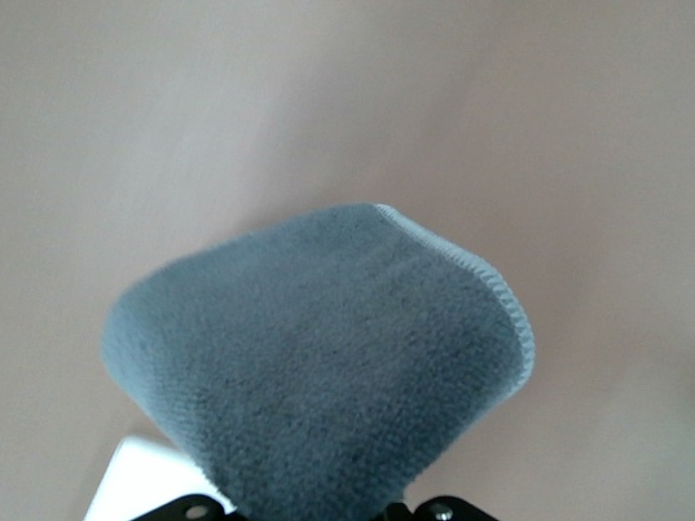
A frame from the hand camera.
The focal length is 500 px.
Of the two, the spot at pixel <181, 129> and the towel seen at <322, 378>, which one is farther back? Answer: The spot at pixel <181, 129>.
How far back from the lens is the spot at pixel <66, 489> in centimetres? Answer: Around 39.3cm.
For this image, determine the depth of the spot at pixel <627, 272>. (in centimetres) Answer: Around 45.9cm.
Compare the spot at pixel <638, 394> with the spot at pixel <445, 82>: which one is closer to the camera? Answer: The spot at pixel <445, 82>.
depth from camera for the spot at pixel <42, 510>
(in centimetres) Answer: Around 39.2cm.
Is the spot at pixel <199, 106> at less than 21cm from the camera? Write 1 for yes and 0 for no. Answer: 0
